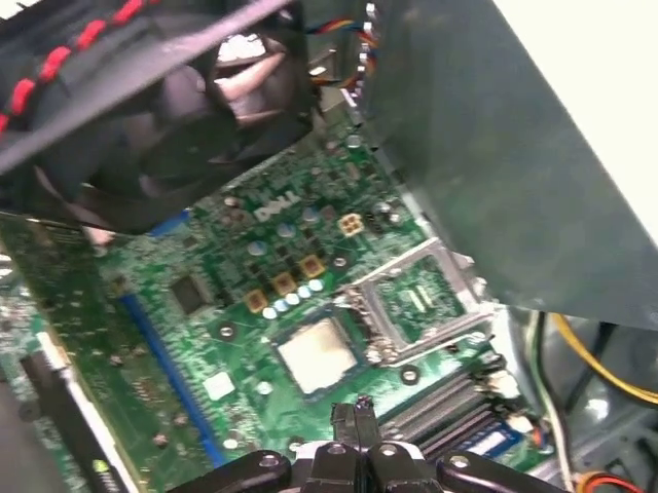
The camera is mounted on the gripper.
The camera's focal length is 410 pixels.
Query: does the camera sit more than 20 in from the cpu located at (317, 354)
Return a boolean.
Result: False
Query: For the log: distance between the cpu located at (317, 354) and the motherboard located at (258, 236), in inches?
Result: 2.9 in
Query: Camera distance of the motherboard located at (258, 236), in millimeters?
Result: 235 mm
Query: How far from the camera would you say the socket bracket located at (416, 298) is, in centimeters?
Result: 23.3 cm
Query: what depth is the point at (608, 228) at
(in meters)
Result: 0.104 m
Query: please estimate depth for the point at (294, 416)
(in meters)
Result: 0.228 m
